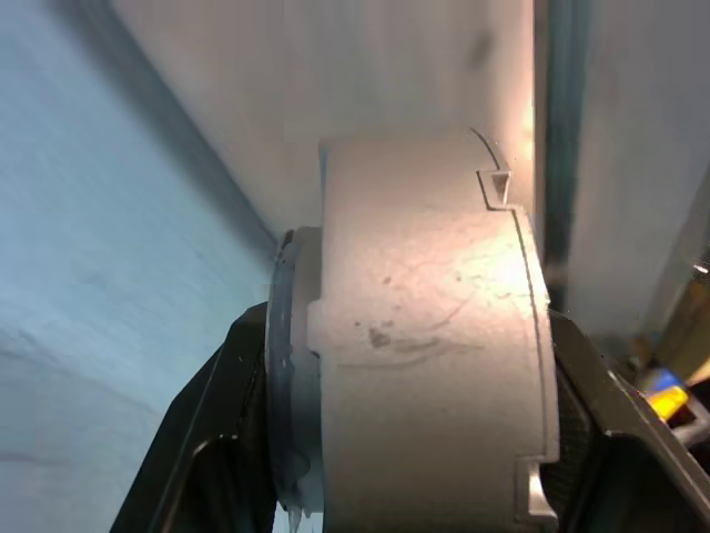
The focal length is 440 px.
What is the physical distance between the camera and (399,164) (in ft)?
0.247

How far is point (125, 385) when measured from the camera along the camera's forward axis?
0.247 metres

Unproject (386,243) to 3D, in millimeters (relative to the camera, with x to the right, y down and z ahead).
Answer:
(5, -4, 65)

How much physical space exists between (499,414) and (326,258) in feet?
0.107

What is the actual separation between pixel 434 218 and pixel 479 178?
0.041 feet

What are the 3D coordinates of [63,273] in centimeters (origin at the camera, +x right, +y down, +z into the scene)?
(-14.8, 0.1, 22.0)

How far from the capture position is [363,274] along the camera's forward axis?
0.063 metres

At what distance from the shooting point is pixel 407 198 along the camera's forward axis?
7.0cm

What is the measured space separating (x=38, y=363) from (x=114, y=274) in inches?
2.43

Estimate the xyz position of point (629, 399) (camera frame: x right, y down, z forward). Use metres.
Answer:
(0.039, 0.018, 0.062)

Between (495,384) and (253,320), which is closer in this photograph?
(495,384)

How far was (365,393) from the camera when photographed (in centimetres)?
5.9

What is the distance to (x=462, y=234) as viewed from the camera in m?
0.066

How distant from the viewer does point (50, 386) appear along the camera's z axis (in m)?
0.204

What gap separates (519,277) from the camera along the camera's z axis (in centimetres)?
6.4

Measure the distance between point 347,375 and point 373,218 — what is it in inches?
0.95

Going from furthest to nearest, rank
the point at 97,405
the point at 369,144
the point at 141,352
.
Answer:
the point at 141,352, the point at 97,405, the point at 369,144

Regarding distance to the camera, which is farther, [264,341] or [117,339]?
[117,339]

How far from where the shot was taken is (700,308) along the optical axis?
1.916 ft

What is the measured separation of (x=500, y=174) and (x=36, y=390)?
0.220m

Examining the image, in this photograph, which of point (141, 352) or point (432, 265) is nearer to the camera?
point (432, 265)

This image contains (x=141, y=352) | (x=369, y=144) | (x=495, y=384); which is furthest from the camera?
(x=141, y=352)
